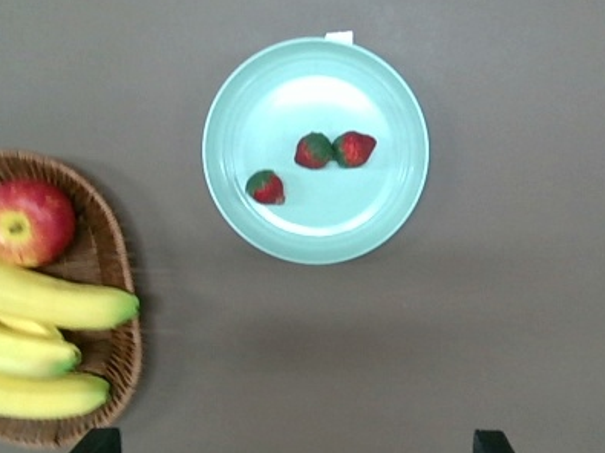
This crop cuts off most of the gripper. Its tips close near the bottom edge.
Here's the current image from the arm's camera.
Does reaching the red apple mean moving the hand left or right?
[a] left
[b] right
[a] left

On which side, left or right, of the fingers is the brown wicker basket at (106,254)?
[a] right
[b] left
[b] left

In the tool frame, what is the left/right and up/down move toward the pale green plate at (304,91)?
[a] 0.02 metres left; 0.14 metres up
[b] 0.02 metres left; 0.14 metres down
[a] 0.02 metres left; 0.14 metres up

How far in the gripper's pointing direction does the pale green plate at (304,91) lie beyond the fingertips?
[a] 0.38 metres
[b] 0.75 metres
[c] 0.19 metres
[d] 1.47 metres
[a] 0.38 metres

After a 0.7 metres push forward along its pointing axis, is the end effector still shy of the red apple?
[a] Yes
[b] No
[b] No

